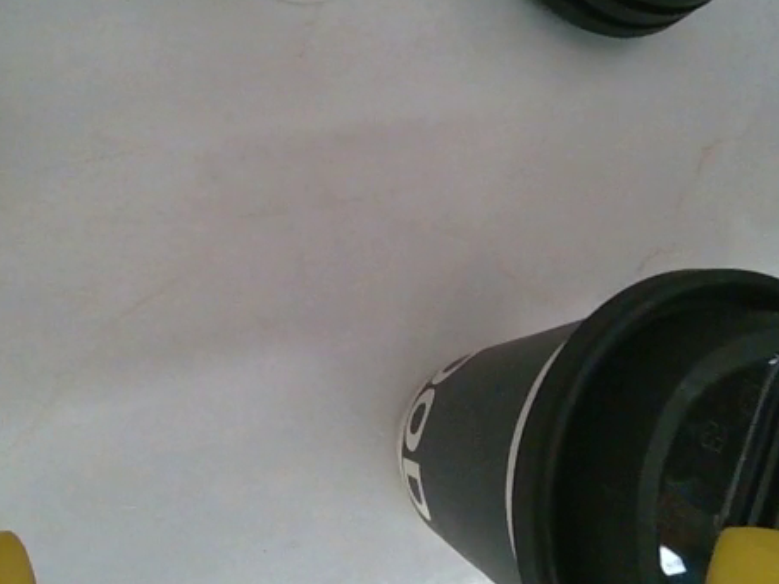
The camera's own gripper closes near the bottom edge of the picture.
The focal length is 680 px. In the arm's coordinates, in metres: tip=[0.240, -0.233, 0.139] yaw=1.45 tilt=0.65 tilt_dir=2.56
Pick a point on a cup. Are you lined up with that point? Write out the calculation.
Cup: at (495, 453)
Where the gripper would land if lowered vertically: (241, 476)
Gap right in the image ≈ 0.039 m
Gap up in the image ≈ 0.011 m
Image right, in the arm's axes = (cos(yaw), sin(yaw)) = (cos(1.45), sin(1.45)) = (0.121, 0.993)
Image up, in the arm's axes = (-sin(yaw), cos(yaw)) = (-0.993, 0.121)
Move = gap right × image right + gap up × image up = 0.039 × (0.121, 0.993) + 0.011 × (-0.993, 0.121) = (-0.006, 0.040) m
Target = tip + move = (0.240, -0.233) + (-0.006, 0.040) = (0.234, -0.193) m
Length of the move = √((-0.006)² + 0.040²) = 0.040 m
Lined up (within 0.02 m)? 0.040 ≥ 0.02, so no
